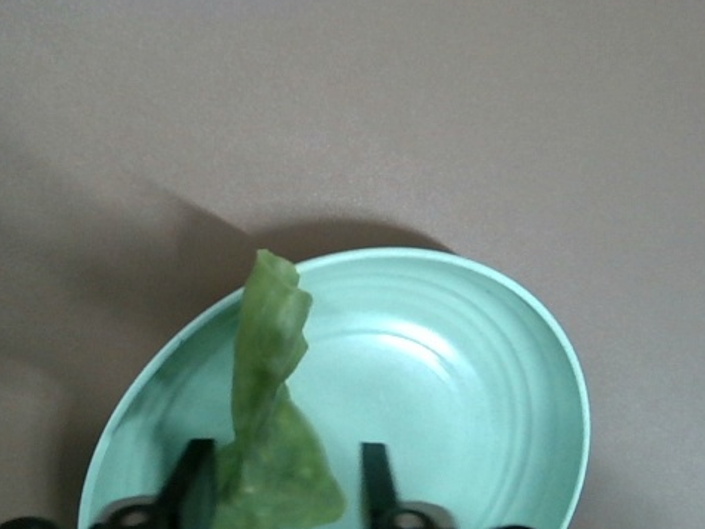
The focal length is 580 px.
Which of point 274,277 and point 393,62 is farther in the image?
point 393,62

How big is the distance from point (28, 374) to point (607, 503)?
264mm

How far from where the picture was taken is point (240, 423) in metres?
0.157

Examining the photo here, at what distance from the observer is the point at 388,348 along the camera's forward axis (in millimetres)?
211

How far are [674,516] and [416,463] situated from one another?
0.550ft

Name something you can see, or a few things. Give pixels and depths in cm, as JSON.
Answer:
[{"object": "lettuce", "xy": [270, 452], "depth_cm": 16.1}, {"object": "mint green plate", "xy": [473, 386], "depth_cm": 22.6}]

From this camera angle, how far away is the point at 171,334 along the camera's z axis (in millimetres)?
189

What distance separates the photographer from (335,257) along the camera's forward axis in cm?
17.7

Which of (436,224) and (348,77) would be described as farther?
(436,224)

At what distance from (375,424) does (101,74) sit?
0.498ft

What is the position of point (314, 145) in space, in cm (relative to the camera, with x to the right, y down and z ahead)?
(-1.3, -3.9, 19.1)

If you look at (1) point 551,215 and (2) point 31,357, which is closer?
(2) point 31,357

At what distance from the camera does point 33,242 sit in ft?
0.551

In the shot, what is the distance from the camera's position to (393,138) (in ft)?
0.657

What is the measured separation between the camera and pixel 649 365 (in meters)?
0.269

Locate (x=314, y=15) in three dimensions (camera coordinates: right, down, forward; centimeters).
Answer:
(-1.2, -7.8, 18.1)

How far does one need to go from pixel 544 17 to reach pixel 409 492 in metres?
0.187

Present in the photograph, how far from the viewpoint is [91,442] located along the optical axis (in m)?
0.189
